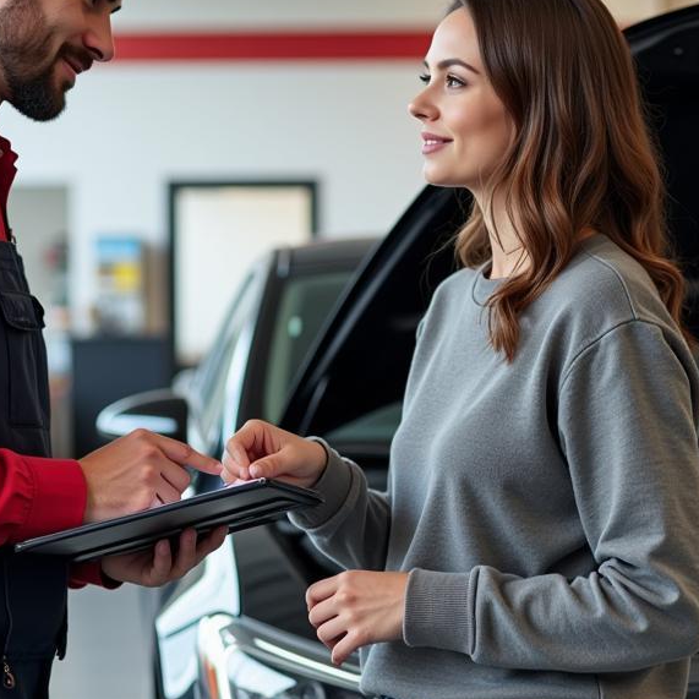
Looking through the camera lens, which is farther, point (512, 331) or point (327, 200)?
point (327, 200)

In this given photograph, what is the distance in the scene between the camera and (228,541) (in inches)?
86.2

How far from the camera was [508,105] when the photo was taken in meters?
1.35

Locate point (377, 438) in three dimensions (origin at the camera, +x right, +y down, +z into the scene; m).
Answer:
(0.05, 0.16, 2.66)

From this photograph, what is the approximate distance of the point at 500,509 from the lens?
1287 millimetres

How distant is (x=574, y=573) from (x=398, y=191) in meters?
10.5

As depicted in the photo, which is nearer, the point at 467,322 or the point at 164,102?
the point at 467,322

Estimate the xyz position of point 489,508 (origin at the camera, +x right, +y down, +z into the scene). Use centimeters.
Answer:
(12, 14, 129)

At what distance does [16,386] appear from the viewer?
1.34 metres

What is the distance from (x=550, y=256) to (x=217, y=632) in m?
0.88

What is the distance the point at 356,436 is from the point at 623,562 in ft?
4.82

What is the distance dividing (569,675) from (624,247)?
0.38 metres

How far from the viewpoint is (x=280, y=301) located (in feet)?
9.83

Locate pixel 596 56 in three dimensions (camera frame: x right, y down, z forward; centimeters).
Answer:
(22, -26, 134)

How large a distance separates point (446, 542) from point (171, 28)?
10.7 metres

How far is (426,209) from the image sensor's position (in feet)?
5.83

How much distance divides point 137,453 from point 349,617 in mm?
255

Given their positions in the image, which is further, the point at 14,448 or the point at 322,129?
the point at 322,129

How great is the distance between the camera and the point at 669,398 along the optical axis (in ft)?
4.05

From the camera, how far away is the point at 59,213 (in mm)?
11770

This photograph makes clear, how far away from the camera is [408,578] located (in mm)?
1261
